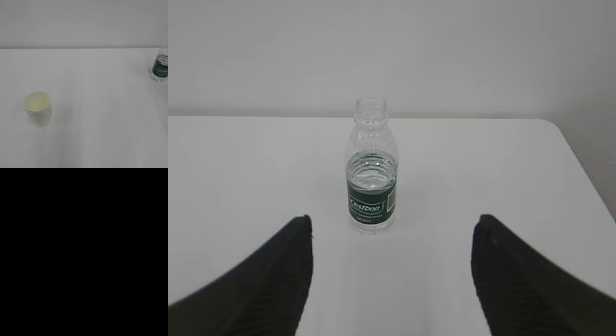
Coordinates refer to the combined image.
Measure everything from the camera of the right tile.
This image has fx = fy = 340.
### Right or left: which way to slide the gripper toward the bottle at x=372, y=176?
Left.

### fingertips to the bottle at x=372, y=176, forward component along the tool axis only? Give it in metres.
0.227 metres.

